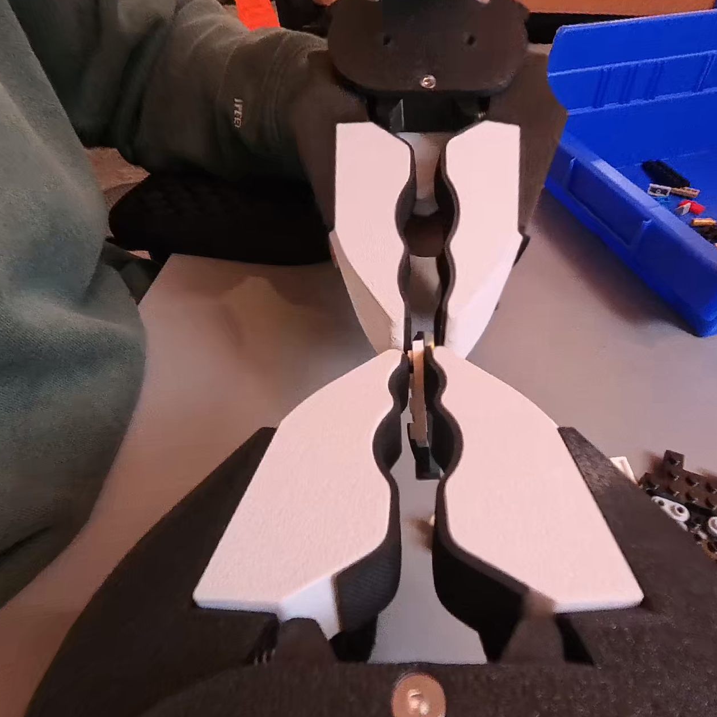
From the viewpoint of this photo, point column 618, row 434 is 20.7 cm away.
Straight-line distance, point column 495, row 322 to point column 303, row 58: 19.4 cm.
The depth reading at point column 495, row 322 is 26.6 cm.
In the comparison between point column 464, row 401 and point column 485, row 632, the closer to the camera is point column 485, row 632.
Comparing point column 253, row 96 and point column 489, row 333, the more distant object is point column 253, row 96.
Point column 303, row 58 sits 28.8 cm from the camera.
